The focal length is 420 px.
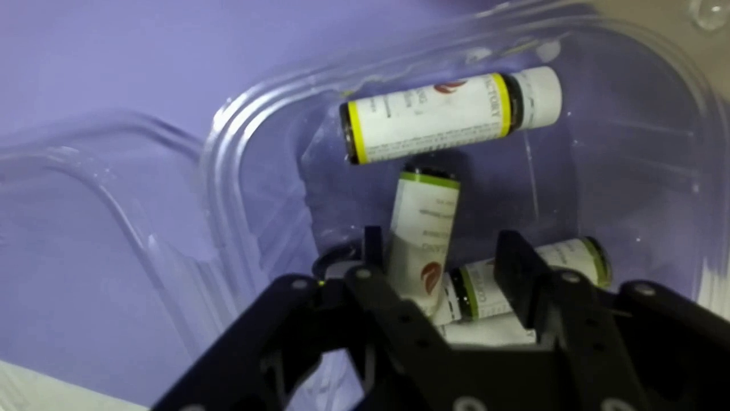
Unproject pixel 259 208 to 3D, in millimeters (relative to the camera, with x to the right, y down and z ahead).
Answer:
(-46, 0, 179)

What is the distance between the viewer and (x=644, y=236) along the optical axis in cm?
19.6

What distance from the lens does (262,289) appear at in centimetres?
19.4

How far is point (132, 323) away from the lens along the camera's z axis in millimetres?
198

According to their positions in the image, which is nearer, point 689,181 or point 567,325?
point 567,325

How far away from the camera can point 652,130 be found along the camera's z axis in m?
0.177

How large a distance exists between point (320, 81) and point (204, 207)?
2.85 inches

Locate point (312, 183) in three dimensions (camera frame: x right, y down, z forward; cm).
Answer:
(-2.3, -1.0, 17.6)

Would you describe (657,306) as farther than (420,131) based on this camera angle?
No

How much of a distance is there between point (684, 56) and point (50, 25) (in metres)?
0.240

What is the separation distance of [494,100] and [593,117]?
5.5 centimetres

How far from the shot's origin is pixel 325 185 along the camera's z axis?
177 mm

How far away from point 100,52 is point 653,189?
0.234 meters

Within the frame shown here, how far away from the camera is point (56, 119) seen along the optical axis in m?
0.162

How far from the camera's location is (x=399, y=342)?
88 millimetres

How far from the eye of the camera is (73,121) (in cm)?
16.3

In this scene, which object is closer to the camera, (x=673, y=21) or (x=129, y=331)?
(x=673, y=21)

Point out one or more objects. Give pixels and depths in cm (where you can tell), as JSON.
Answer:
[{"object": "clear container", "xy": [227, 135]}, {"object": "green-banded bottle", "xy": [425, 222], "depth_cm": 15.4}, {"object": "yellow-banded bottle", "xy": [433, 117], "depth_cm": 14.7}]
